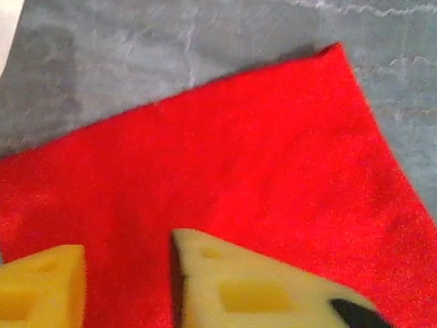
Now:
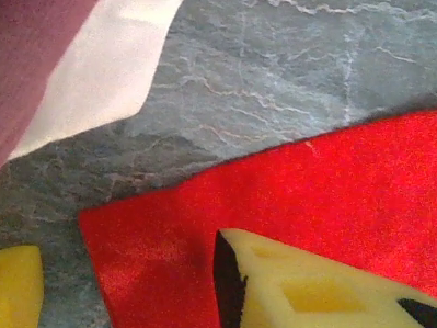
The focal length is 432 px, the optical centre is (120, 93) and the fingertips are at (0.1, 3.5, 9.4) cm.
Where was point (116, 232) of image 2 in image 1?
[1, 188]
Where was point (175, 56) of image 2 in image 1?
[37, 41]
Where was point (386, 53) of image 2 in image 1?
[218, 25]
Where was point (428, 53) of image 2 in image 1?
[254, 23]
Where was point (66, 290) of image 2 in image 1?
out of view
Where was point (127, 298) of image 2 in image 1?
[14, 239]
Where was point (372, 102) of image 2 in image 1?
[211, 67]
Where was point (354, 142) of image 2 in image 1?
[197, 101]
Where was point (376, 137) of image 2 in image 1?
[216, 96]
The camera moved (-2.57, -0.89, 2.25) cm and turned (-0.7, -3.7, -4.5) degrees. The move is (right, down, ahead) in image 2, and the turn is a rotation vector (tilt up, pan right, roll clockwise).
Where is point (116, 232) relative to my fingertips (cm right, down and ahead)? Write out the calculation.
In image 1: (1, 188)
Lens distortion: small
Without the rotation = (1, 188) rotated by (0.7, 3.7, 4.5) degrees = (24, 173)
Disparity in x = 24 - 116 = -92 px
Pixels from centre = 24 - 120 = -96 px
Depth = (focal length * move right - pixels from centre * move ahead) / disparity = (432 * (-2.57) - (-96) * 2.25) / (-92) = (-1110.24 - (-216)) / (-92) = -894.24 / (-92) = 9.7 cm
Right of the camera = (x - centre x) * depth / focal length = (116 - 120) * 9.7 / 432 = -0.1 cm
Down from the camera = (y - centre y) * depth / focal length = (232 - 93) * 9.7 / 432 = 3.1 cm
From the fingertips = (right, down, depth) - fingertips = (-0.1, 3.1, 9.7) - (0.1, 3.5, 9.4) = (-0.2, -0.4, 0.3) cm
Would closing now pinch that exact spot? yes
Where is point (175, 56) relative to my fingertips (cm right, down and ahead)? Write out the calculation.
In image 1: (37, 41)
Lens distortion: small
Without the rotation = (37, 41) rotated by (0.7, 3.7, 4.5) degrees = (70, 31)
Disparity in x = 70 - 175 = -105 px
Pixels from centre = 70 - 120 = -50 px
Depth = (focal length * move right - pixels from centre * move ahead) / disparity = (432 * (-2.57) - (-50) * 2.25) / (-105) = (-1110.24 - (-112.5)) / (-105) = -997.74 / (-105) = 9.5 cm
Right of the camera = (x - centre x) * depth / focal length = (175 - 120) * 9.5 / 432 = 1.2 cm
Down from the camera = (y - centre y) * depth / focal length = (56 - 93) * 9.5 / 432 = -0.8 cm
From the fingertips = (right, down, depth) - fingertips = (1.2, -0.8, 9.5) - (0.1, 3.5, 9.4) = (1.1, -4.3, 0.1) cm
Would closing now pinch that exact spot? no
